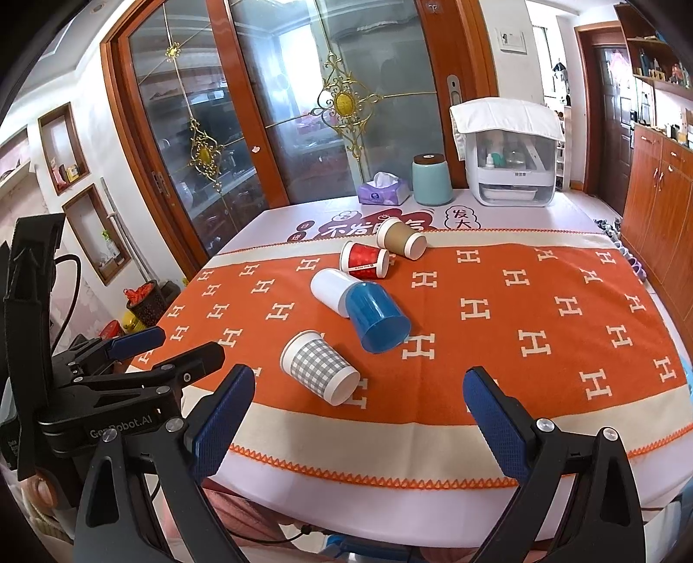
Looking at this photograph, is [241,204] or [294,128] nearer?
[294,128]

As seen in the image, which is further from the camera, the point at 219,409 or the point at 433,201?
the point at 433,201

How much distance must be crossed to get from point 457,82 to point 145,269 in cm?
197.0

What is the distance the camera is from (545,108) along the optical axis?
0.435 meters

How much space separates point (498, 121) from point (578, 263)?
1.262ft

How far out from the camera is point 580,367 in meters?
0.269

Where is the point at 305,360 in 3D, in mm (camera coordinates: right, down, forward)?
(-66, 78, 320)

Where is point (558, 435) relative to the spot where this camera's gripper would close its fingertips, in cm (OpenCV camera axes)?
(6.4, 0.8, -7.0)

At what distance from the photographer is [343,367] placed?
0.316 meters

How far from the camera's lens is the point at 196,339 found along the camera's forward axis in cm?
49.1

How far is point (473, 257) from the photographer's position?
19.75 inches

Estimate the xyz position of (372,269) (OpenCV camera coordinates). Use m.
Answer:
(0.026, -0.051, 0.484)

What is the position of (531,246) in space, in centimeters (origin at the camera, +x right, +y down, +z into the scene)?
(37.6, -11.0, 48.2)

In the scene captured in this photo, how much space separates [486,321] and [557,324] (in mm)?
124

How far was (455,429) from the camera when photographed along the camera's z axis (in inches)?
10.67

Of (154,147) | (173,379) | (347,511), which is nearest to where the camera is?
(173,379)

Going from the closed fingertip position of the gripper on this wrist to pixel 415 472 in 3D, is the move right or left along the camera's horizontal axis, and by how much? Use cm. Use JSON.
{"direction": "right", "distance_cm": 6.2}

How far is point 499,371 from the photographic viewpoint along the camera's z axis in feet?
1.017

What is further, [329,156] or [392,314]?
[329,156]

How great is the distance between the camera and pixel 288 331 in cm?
45.7

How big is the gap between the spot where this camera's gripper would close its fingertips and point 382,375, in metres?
0.237

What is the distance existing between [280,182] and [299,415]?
884 mm

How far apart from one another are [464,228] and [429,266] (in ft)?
0.564

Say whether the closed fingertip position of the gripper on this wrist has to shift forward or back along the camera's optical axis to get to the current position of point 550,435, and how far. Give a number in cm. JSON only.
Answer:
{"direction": "back", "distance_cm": 6.9}

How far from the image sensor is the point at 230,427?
0.280 feet

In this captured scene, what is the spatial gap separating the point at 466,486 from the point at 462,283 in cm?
33.8

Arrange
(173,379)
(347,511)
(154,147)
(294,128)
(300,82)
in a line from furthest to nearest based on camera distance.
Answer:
(154,147) → (294,128) → (300,82) → (347,511) → (173,379)
